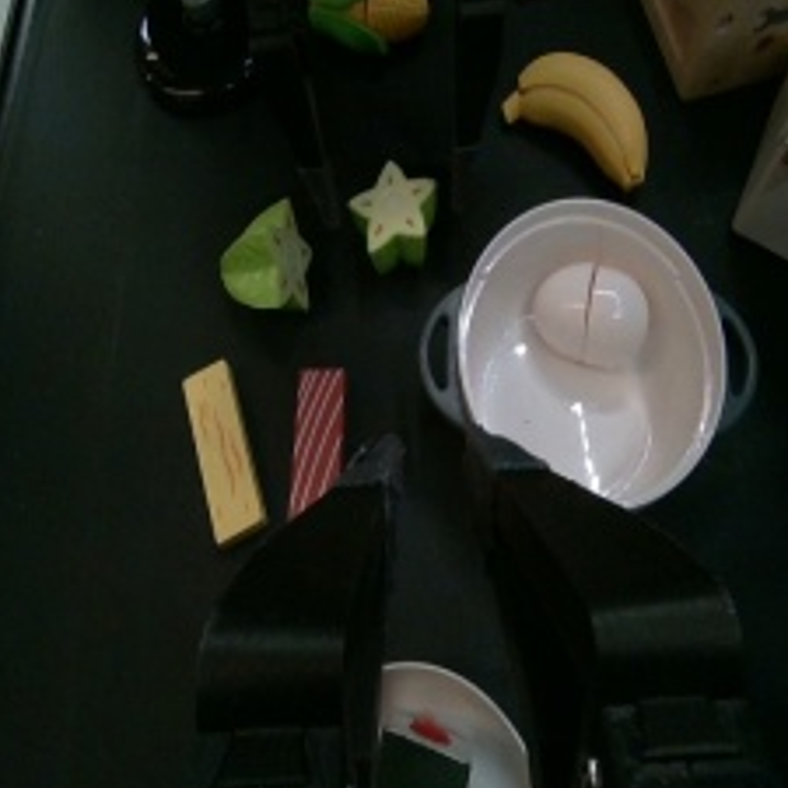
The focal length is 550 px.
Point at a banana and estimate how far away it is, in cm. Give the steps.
Pixel: (576, 96)
Endpoints: (524, 75), (645, 145)
Apparent size = sqrt((645 - 524)^2 + (145 - 75)^2) = 140 px
True size: about 7.6 cm
Depth = focal length * true size / apparent size = 550 * 7.6 / 140 = 29.9 cm
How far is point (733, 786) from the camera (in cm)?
6.4
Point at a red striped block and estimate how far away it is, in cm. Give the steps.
Pixel: (320, 390)
Endpoints: (297, 441), (342, 445)
Apparent size = sqrt((342 - 297)^2 + (445 - 441)^2) = 45 px
True size: about 2.3 cm
Depth = focal length * true size / apparent size = 550 * 2.3 / 45 = 28.1 cm
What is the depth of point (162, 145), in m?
0.361
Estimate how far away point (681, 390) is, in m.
0.254
